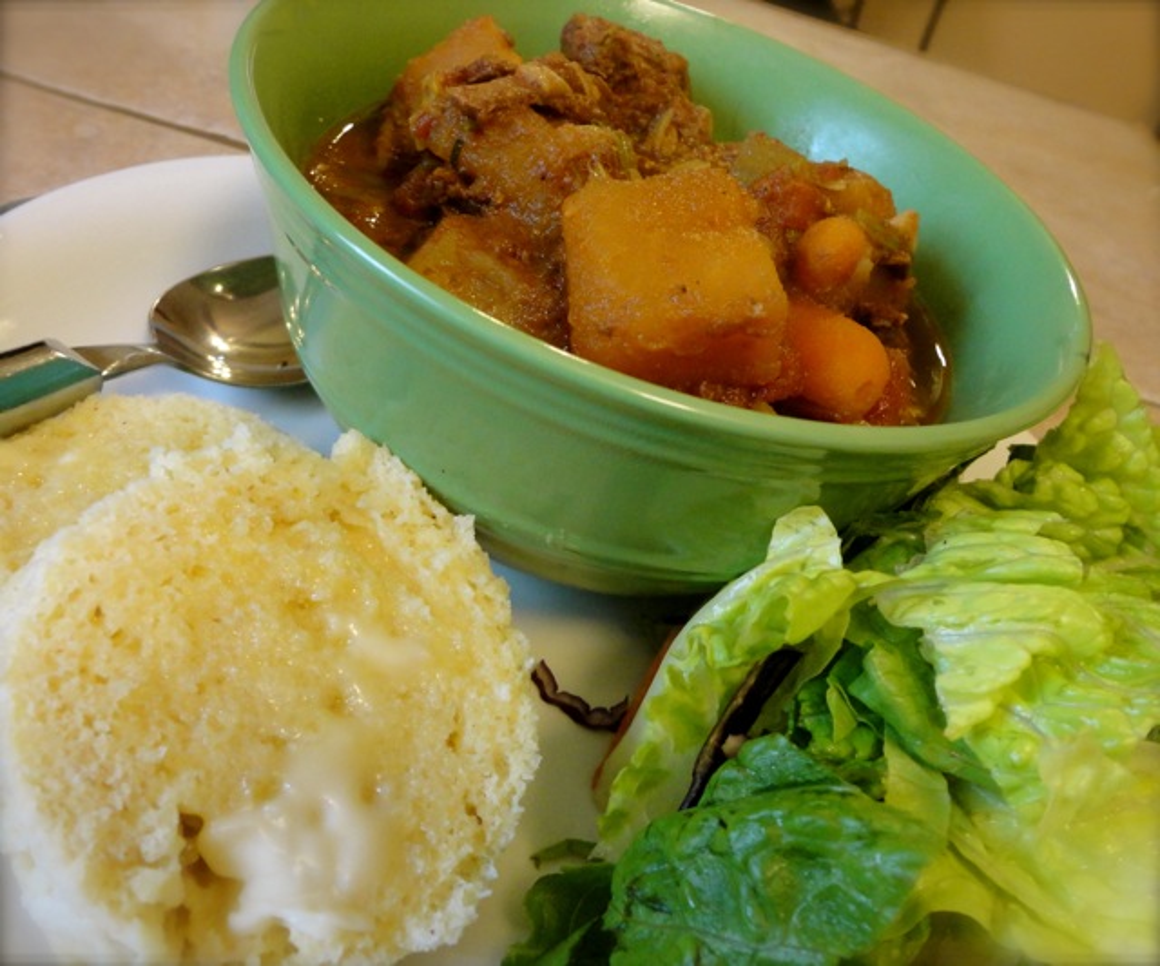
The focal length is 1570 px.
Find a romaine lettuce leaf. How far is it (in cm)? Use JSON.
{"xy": [722, 667], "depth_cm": 24.5}
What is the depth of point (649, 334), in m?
0.237
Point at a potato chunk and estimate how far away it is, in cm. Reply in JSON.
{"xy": [673, 280], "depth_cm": 23.8}
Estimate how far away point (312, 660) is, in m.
0.237
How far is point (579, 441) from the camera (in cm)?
23.6
